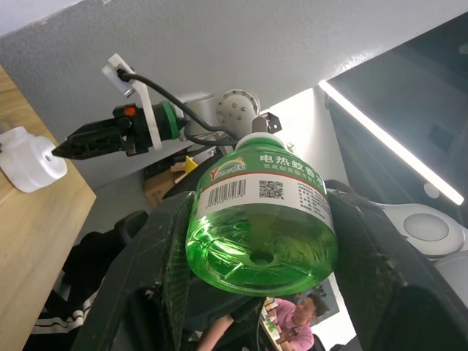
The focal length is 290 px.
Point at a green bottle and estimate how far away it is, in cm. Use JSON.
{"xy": [262, 239], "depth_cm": 7.6}
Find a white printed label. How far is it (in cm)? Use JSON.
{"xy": [256, 188], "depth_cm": 7.4}
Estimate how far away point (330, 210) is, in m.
0.08
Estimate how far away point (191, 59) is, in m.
0.64
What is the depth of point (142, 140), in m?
0.35
